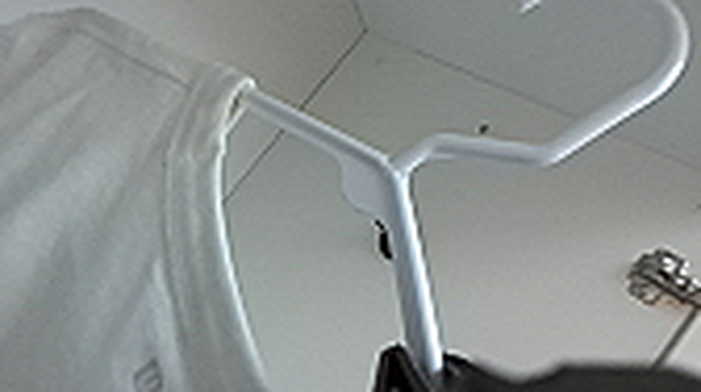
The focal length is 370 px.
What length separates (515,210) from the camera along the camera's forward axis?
354mm

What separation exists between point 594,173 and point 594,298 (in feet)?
0.38

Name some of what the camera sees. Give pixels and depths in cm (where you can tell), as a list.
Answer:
- metal bracket (661,277): 30.0 cm
- hanger (411,243)

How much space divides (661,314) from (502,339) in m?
0.12

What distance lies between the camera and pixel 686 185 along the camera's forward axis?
32.4 centimetres

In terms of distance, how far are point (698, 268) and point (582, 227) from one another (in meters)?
0.09

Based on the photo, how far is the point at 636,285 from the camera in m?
0.30

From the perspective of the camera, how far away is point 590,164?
1.153 feet

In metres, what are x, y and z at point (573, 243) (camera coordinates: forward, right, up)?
(0.329, 0.202, -0.033)

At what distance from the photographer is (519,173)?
36.8 cm

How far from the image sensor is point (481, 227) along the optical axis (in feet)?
1.17

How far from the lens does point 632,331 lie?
0.29 meters

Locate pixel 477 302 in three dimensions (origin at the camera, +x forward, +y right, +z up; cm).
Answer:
(33.2, 11.8, -8.5)

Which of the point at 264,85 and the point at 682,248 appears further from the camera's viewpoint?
the point at 264,85

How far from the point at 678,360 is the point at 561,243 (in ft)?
0.37

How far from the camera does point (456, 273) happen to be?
0.35m
